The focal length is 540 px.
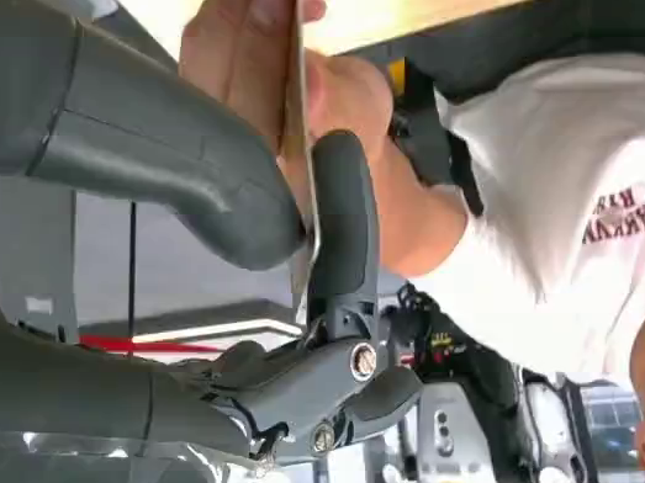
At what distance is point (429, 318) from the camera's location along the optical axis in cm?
181.4

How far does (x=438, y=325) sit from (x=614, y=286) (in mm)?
1155

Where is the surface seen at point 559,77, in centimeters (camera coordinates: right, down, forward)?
(34.9, -24.3, 80.3)

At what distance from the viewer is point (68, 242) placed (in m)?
1.260

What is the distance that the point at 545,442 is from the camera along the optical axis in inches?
59.06

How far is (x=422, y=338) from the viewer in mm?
1848

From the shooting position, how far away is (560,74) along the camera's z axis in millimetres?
802

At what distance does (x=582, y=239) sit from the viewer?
0.683 meters

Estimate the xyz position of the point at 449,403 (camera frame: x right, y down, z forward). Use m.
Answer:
(0.399, 0.513, 1.678)

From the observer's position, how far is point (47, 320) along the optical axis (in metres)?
1.131

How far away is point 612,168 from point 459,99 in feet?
1.062

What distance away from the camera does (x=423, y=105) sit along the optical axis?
3.111 ft

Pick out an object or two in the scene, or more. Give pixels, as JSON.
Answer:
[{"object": "card", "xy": [299, 143]}]
